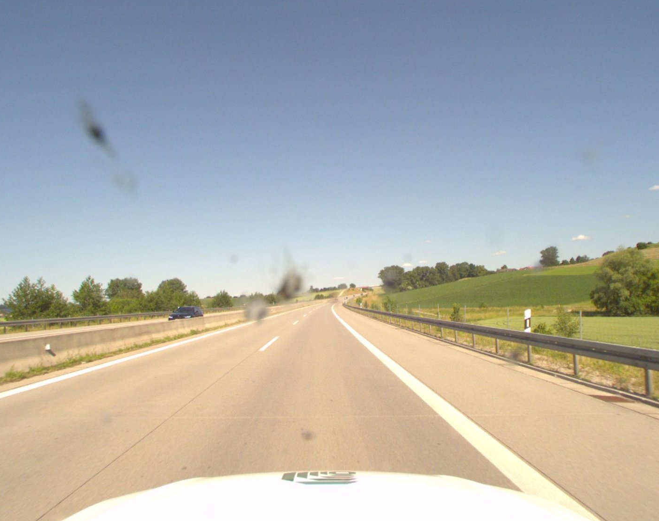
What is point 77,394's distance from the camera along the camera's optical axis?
7.47 metres

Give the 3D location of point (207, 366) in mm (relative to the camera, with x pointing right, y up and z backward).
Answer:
(-2989, -2557, -10758)

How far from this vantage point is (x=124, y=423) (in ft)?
18.5

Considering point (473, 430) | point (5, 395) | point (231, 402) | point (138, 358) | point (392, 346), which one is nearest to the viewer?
point (473, 430)

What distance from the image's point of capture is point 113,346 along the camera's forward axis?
14030mm

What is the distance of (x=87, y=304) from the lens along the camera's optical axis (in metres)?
46.0

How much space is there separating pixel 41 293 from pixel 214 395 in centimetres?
3770

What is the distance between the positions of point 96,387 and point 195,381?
1.80 m

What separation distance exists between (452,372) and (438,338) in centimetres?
911

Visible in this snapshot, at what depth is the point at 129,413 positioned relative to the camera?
6039 mm

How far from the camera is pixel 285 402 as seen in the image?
6798 mm

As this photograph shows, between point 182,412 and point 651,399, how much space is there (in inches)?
271

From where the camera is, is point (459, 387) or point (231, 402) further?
point (459, 387)

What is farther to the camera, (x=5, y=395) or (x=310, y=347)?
(x=310, y=347)

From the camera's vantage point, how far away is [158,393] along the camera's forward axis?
753 cm

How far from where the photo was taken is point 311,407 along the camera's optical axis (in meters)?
6.44

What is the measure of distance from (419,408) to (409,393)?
3.68ft

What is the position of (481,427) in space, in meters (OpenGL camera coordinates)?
(1.83, -1.99, -5.41)

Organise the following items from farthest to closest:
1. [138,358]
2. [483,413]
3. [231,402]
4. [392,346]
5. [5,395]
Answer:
[392,346]
[138,358]
[5,395]
[231,402]
[483,413]

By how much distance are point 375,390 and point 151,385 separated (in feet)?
13.9

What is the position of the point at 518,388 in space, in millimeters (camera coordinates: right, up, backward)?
(3231, -2182, -7759)

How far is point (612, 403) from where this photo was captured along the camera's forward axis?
6636 mm

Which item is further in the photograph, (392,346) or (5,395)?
(392,346)
